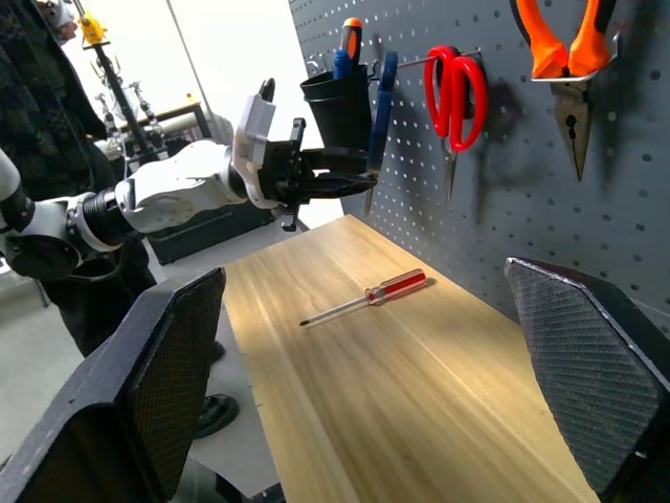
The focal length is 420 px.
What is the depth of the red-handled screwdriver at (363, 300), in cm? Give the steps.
Real size ≈ 17.9 cm
Edges: (302, 325), (425, 275)
Size in the image = √((425 - 302)² + (325 - 275)²) = 133 px
Depth = focal length × real size / size in the image = 420 × 17.9 / 133 = 56.5 cm
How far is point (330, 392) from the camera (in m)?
0.43
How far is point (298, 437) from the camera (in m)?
0.39
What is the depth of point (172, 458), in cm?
7.0
